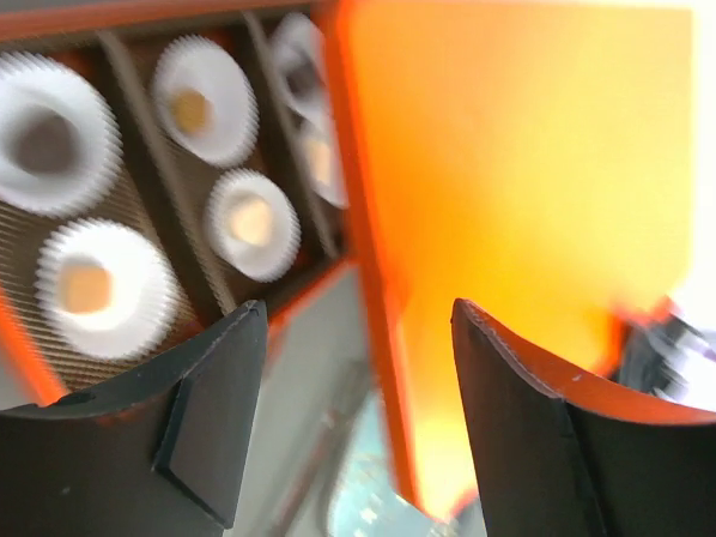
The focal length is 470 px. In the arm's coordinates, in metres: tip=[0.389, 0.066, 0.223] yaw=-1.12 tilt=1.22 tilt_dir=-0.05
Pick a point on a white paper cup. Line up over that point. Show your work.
White paper cup: at (11, 88)
Where the gripper would land: (100, 305)
Gap right in the image ≈ -0.053 m
Gap up in the image ≈ 0.106 m
Image right, in the arm's axes = (cos(yaw), sin(yaw)) = (cos(-1.12), sin(-1.12)) = (0.436, -0.900)
Image up, in the arm's axes = (-sin(yaw), cos(yaw)) = (0.900, 0.436)
Move = gap right · image right + gap up · image up = -0.053 · (0.436, -0.900) + 0.106 · (0.900, 0.436) = (0.072, 0.094) m
New position = tip + move = (0.389, 0.066) + (0.072, 0.094) = (0.461, 0.160) m
Distance to move = √(0.072² + 0.094²) = 0.118 m
Lined up to begin with (within 0.02 m)? 0.118 ≥ 0.02, so no
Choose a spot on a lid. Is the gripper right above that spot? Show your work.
Lid: at (514, 130)
Where the gripper would land: (100, 305)
Gap right in the image ≈ 0.070 m
Gap up in the image ≈ 0.073 m
Image right, in the arm's axes = (cos(yaw), sin(yaw)) = (cos(-1.12), sin(-1.12)) = (0.436, -0.900)
Image up, in the arm's axes = (-sin(yaw), cos(yaw)) = (0.900, 0.436)
Move = gap right · image right + gap up · image up = 0.070 · (0.436, -0.900) + 0.073 · (0.900, 0.436) = (0.096, -0.031) m
New position = tip + move = (0.389, 0.066) + (0.096, -0.031) = (0.485, 0.035) m
Distance to move = √(0.096² + (-0.031)²) = 0.101 m
Lined up (within 0.02 m)? 0.101 ≥ 0.02, so no
